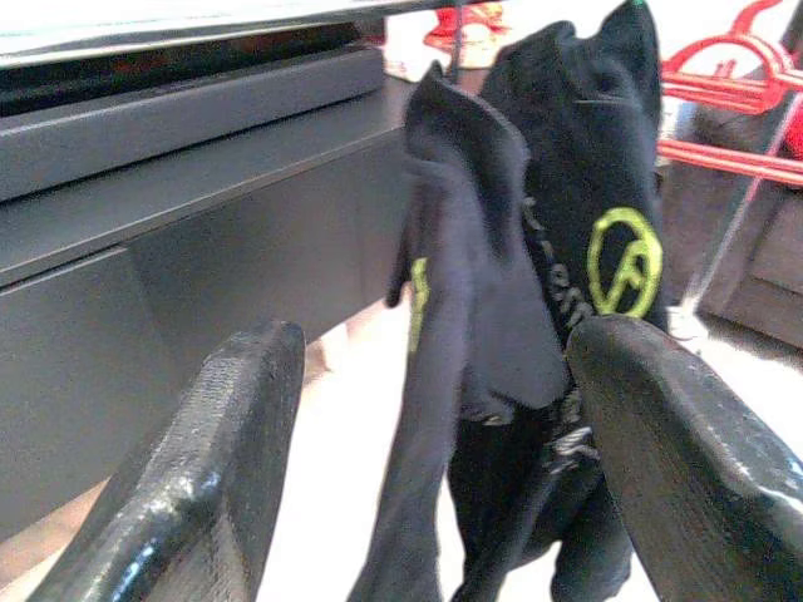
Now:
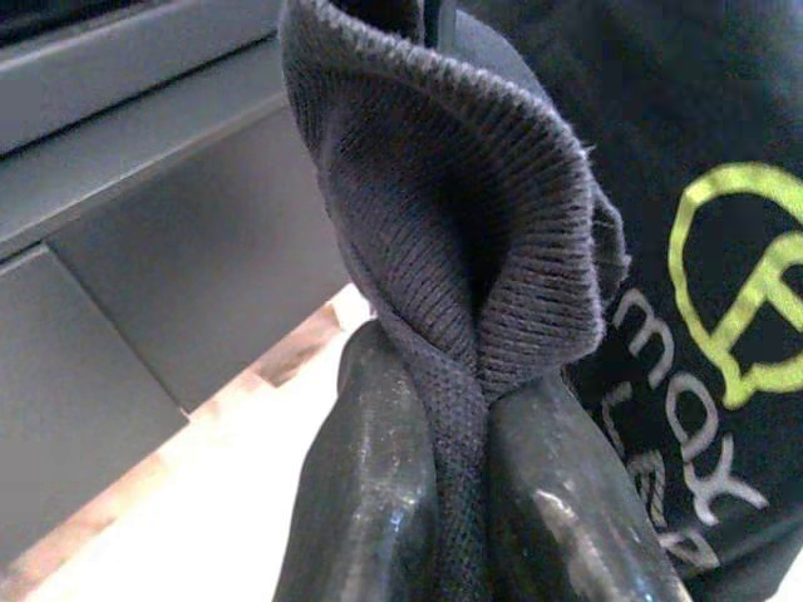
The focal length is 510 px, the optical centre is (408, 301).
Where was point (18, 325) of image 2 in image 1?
[88, 306]
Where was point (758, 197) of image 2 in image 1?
[625, 223]
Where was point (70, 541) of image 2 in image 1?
[46, 538]
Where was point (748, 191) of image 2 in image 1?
[621, 220]
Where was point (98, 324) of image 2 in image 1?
[145, 317]
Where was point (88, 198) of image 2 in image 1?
[165, 213]
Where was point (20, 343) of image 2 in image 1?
[85, 321]
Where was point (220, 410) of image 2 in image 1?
hidden
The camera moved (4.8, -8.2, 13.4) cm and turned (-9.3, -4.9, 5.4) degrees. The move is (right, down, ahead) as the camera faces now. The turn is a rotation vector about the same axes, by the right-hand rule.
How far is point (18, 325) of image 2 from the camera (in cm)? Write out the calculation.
Same point in image 1: (88, 306)
Lens distortion: small
Without the rotation = (88, 306) rotated by (9.3, 4.9, -5.4) degrees = (142, 252)
Parallax in x = 142 - 18 = 124 px
Pixels from centre = 142 - 408 = -266 px
Depth = (focal length * move right - pixels from centre * move ahead) / parallax = (510 * 4.8 - (-266) * 13.4) / 124 = (2448 - (-3564.4)) / 124 = 6012.4 / 124 = 48.5 cm
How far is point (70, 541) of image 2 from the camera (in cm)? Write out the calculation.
Same point in image 1: (46, 538)
Lens distortion: small
Without the rotation = (46, 538) rotated by (9.3, 4.9, -5.4) degrees = (144, 461)
Parallax in y = 461 - 541 = -80 px
Pixels from centre = 461 - 301 = 160 px
Depth = (focal length * move down - pixels from centre * move ahead) / parallax = (510 * (-8.2) - 160 * 13.4) / (-80) = (-4182 - 2144) / (-80) = -6326 / (-80) = 79.1 cm
